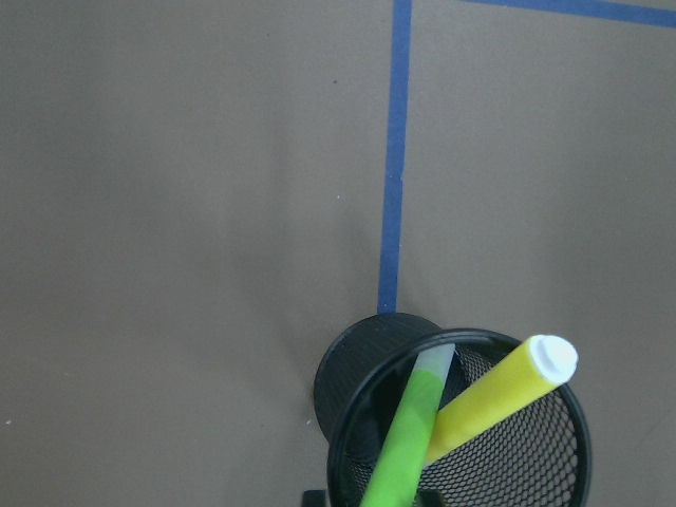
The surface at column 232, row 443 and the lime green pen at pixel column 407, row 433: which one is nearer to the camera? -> the lime green pen at pixel column 407, row 433
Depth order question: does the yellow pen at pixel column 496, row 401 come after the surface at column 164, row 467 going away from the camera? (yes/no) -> no
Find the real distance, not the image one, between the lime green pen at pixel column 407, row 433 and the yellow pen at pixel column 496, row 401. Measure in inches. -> 1.3 inches
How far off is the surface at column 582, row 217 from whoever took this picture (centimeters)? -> 27.0 centimeters
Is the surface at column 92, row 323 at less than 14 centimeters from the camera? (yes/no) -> no
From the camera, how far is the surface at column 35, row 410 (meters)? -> 0.233 meters
